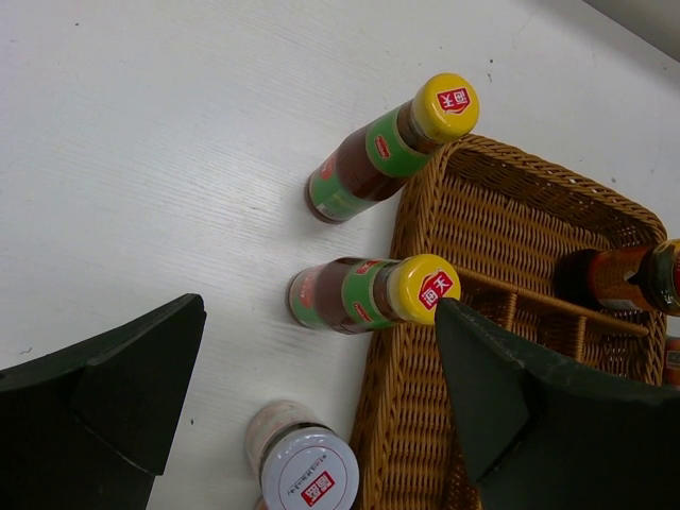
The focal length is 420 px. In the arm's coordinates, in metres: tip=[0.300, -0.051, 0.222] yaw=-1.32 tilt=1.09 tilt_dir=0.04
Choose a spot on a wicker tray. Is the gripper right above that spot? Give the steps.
Wicker tray: at (492, 207)
Going straight down, the gripper lands at: (235, 317)
Error right in the picture ≈ 0.254 m
Error up in the picture ≈ 0.114 m
Picture right, in the arm's axes = (cos(yaw), sin(yaw)) = (cos(-1.32), sin(-1.32)) = (0.248, -0.969)
Picture up, in the arm's axes = (-sin(yaw), cos(yaw)) = (0.969, 0.248)
Move = error right · picture right + error up · picture up = 0.254 · (0.248, -0.969) + 0.114 · (0.969, 0.248) = (0.173, -0.218) m
Target = tip + move = (0.300, -0.051) + (0.173, -0.218) = (0.473, -0.269) m
Distance to move = √(0.173² + (-0.218)²) = 0.278 m
Lined up (within 0.02 m)? 0.278 ≥ 0.02, so no
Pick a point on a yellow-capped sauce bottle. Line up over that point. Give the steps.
Yellow-capped sauce bottle: at (384, 153)
Going straight down, the gripper lands at: (235, 317)
Error right in the picture ≈ 0.063 m
Error up in the picture ≈ 0.094 m
Picture right, in the arm's axes = (cos(yaw), sin(yaw)) = (cos(-1.32), sin(-1.32)) = (0.248, -0.969)
Picture up, in the arm's axes = (-sin(yaw), cos(yaw)) = (0.969, 0.248)
Move = error right · picture right + error up · picture up = 0.063 · (0.248, -0.969) + 0.094 · (0.969, 0.248) = (0.107, -0.038) m
Target = tip + move = (0.300, -0.051) + (0.107, -0.038) = (0.407, -0.089) m
Distance to move = √(0.107² + (-0.038)²) = 0.114 m
Already lined up (within 0.02 m)? 0.114 ≥ 0.02, so no
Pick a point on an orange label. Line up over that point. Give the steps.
Orange label: at (612, 268)
Going straight down, the gripper lands at: (235, 317)
Error right in the picture ≈ 0.331 m
Error up in the picture ≈ 0.045 m
Picture right, in the arm's axes = (cos(yaw), sin(yaw)) = (cos(-1.32), sin(-1.32)) = (0.248, -0.969)
Picture up, in the arm's axes = (-sin(yaw), cos(yaw)) = (0.969, 0.248)
Move = error right · picture right + error up · picture up = 0.331 · (0.248, -0.969) + 0.045 · (0.969, 0.248) = (0.126, -0.310) m
Target = tip + move = (0.300, -0.051) + (0.126, -0.310) = (0.426, -0.361) m
Distance to move = √(0.126² + (-0.310)²) = 0.335 m
Already lined up (within 0.02 m)? 0.335 ≥ 0.02, so no
